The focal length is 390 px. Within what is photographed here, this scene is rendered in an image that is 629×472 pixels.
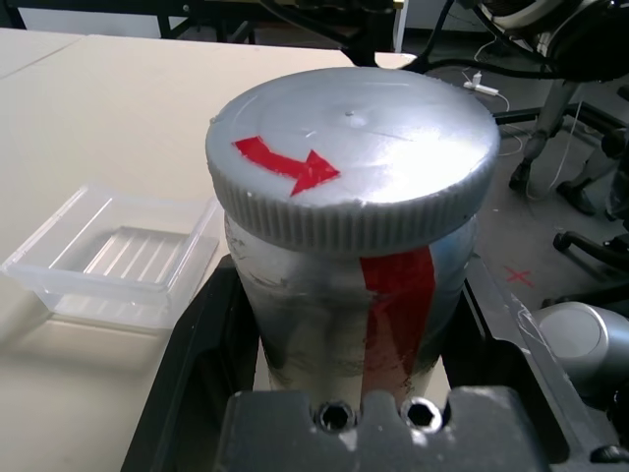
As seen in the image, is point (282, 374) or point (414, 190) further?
point (282, 374)

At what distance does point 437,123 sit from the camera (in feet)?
0.261

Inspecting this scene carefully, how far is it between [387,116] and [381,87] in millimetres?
14

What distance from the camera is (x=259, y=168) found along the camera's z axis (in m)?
0.070

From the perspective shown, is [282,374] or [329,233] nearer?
[329,233]

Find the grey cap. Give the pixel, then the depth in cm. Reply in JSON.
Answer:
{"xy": [355, 147], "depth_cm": 7.5}

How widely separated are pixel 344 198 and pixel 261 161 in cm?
1.8

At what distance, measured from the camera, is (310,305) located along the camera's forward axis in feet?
0.260

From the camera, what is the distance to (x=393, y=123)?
8.1 centimetres

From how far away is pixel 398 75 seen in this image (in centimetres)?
9.6

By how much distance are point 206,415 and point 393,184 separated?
0.208ft

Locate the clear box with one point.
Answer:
(119,261)

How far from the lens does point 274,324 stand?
90 millimetres

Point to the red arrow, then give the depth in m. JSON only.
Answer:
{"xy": [290, 165], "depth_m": 0.071}

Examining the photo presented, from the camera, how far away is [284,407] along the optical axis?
0.221ft

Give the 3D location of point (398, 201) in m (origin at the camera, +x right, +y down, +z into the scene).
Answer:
(0.013, -0.006, 0.063)

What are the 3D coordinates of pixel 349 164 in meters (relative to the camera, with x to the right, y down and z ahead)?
(0.006, -0.013, 0.071)

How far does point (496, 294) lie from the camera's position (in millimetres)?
95
